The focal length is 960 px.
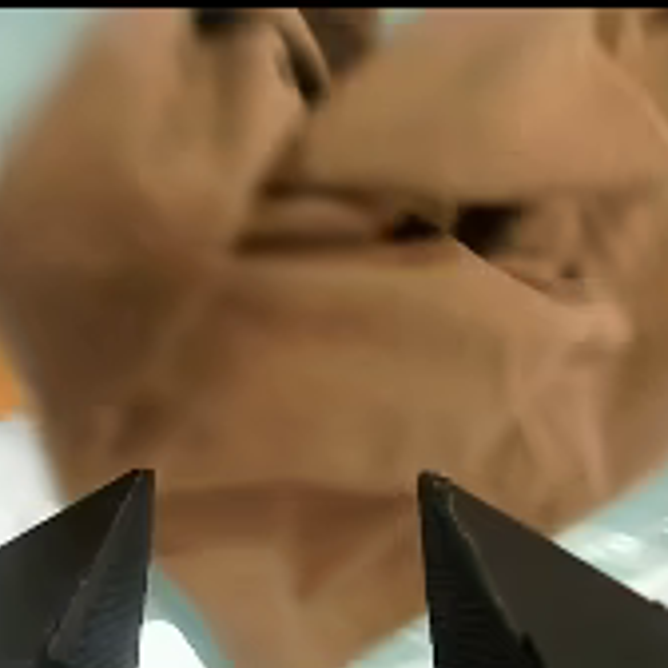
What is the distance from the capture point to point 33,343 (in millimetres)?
255

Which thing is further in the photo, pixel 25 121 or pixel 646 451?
pixel 646 451

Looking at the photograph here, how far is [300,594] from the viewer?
31.7 centimetres

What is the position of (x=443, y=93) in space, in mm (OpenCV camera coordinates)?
(34, -75, 302)

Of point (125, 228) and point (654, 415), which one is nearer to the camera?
point (125, 228)

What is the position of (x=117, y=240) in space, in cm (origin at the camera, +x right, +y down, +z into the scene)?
(-6.0, -2.6, 26.3)

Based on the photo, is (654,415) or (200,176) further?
(654,415)

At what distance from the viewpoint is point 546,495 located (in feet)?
1.231

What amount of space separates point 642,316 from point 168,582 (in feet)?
0.692

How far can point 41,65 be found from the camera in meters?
0.246

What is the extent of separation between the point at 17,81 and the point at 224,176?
0.204 ft

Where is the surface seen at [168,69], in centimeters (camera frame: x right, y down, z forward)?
(-4.6, -7.3, 26.4)

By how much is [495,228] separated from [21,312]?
16.5 centimetres

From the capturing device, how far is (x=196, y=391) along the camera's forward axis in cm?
28.6

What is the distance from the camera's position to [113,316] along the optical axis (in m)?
0.267

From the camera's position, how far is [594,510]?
1.305 ft

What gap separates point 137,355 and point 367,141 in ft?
0.316

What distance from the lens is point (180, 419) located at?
284 mm

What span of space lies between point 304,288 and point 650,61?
0.509 feet

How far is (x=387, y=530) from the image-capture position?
0.333 m

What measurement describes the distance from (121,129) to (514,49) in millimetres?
130
